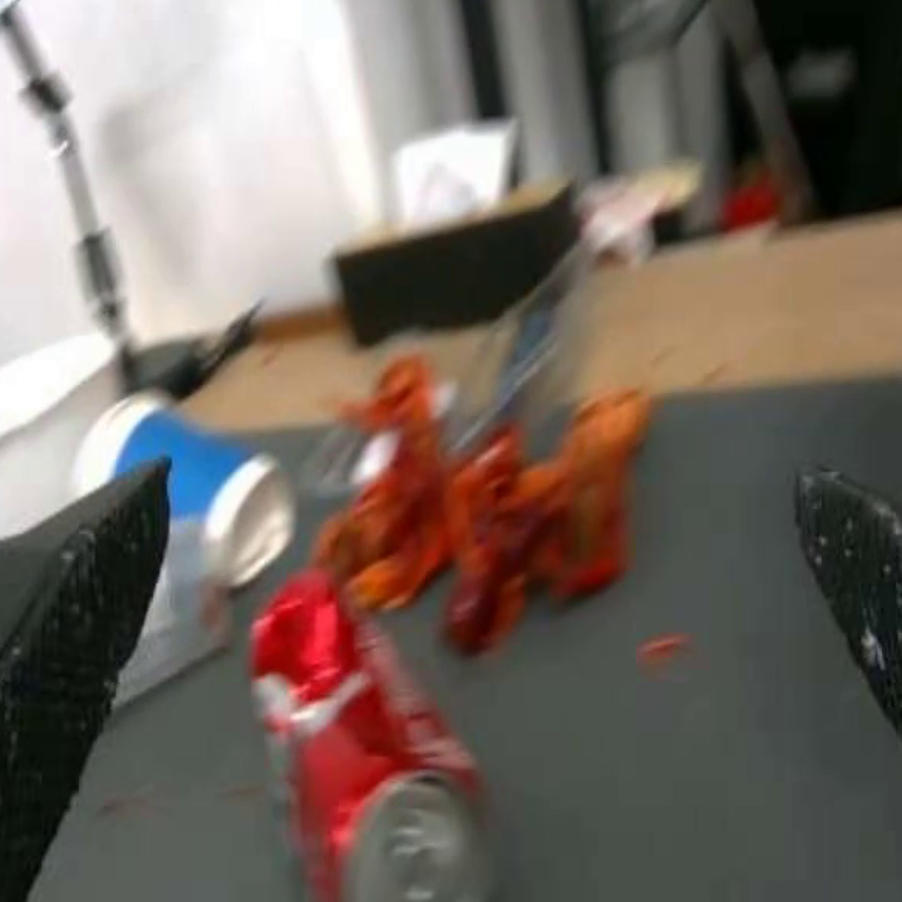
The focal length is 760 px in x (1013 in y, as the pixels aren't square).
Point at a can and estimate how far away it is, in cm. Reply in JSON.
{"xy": [375, 774], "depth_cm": 25.1}
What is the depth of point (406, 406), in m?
0.560
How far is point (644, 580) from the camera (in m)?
0.372
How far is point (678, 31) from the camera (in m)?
1.801
